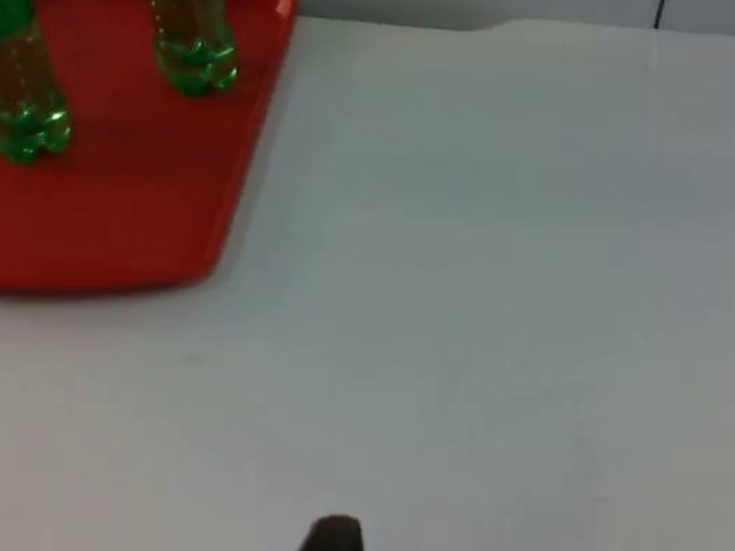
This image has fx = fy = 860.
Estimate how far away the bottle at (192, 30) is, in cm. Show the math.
Actual size ≈ 5.3 cm
Edge pixels: (155, 37), (227, 25)
Size in the image = √((227 - 155)² + (37 - 25)²) = 73 px
Depth = focal length × actual size / size in the image = 860 × 5.3 / 73 = 62.4 cm
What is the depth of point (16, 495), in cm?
43.6
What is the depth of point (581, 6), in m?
0.709
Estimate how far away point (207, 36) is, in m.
0.624
